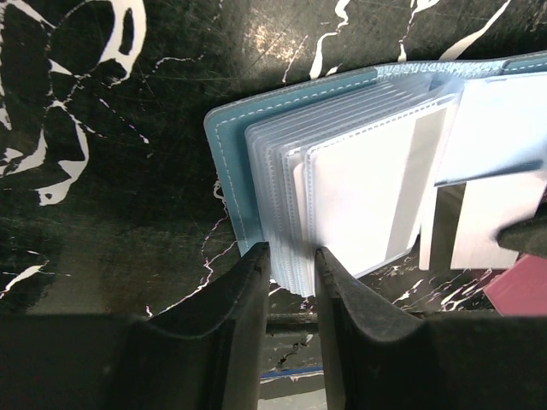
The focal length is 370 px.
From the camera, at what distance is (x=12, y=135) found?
104 mm

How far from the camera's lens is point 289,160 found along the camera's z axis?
10.6cm

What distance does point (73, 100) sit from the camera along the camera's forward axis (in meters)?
0.101

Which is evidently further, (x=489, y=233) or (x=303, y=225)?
(x=489, y=233)

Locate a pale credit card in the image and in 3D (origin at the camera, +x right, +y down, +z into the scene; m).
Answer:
[487, 225], at (0.110, 0.011, 0.183)

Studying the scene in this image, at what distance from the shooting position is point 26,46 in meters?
0.089

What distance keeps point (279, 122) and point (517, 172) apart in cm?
11.0

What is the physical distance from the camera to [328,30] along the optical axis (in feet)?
0.349

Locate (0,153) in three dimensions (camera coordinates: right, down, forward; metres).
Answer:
(-0.076, -0.014, 0.106)

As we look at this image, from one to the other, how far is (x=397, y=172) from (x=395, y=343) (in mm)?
99

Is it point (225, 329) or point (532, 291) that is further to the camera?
point (532, 291)

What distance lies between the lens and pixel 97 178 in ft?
0.398

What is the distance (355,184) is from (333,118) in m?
0.026

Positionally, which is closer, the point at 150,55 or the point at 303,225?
the point at 150,55

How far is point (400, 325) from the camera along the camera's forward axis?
7.0cm

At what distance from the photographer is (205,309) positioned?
0.272 ft

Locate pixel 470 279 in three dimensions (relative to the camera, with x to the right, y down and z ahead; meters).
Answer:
(0.163, 0.062, 0.294)

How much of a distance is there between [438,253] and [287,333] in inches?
4.88
